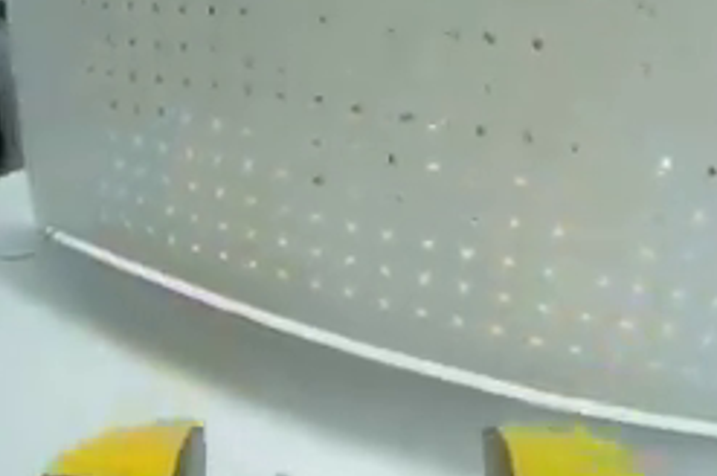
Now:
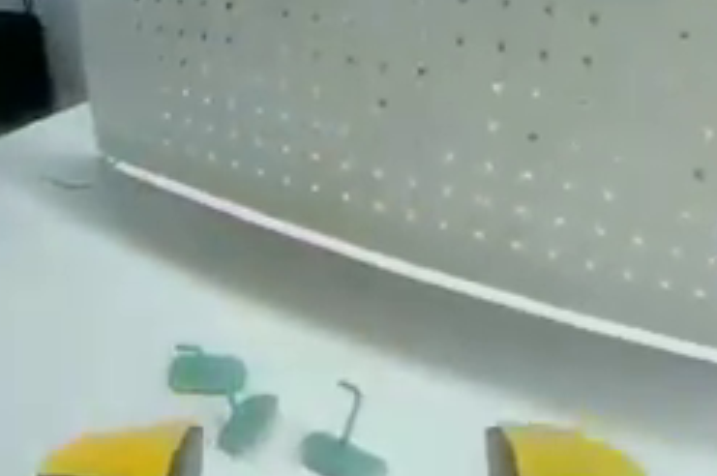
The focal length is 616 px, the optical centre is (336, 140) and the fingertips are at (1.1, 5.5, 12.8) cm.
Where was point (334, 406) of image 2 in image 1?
out of view
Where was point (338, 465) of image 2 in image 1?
out of view
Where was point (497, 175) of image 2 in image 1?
[439, 251]
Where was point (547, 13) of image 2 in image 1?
[488, 80]
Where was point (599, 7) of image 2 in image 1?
[542, 73]
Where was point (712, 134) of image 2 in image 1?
[662, 202]
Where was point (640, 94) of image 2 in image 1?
[586, 161]
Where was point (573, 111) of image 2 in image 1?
[518, 182]
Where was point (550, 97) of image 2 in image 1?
[495, 167]
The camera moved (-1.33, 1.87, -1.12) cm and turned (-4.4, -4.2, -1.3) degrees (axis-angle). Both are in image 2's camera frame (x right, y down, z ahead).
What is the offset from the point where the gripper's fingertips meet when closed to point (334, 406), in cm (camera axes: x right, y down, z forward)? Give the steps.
Same point in image 1: out of view, so can't triangulate
Depth ≈ 32.2 cm
Right of the camera ≈ -0.1 cm
Down from the camera ≈ 14.9 cm
From the fingertips = (right, down, depth) - fingertips = (-0.1, 14.9, 32.2) - (1.1, 5.5, 12.8) = (-1.2, 9.4, 19.4) cm
If I closed now, would that point be between the fingertips? no
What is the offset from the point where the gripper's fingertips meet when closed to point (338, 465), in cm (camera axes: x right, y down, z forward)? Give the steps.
Same point in image 1: out of view, so can't triangulate
Depth ≈ 28.2 cm
Right of the camera ≈ 0.1 cm
Down from the camera ≈ 16.6 cm
From the fingertips = (right, down, depth) - fingertips = (0.1, 16.6, 28.2) - (1.1, 5.5, 12.8) = (-1.0, 11.1, 15.4) cm
If I closed now, would that point be between the fingertips? no
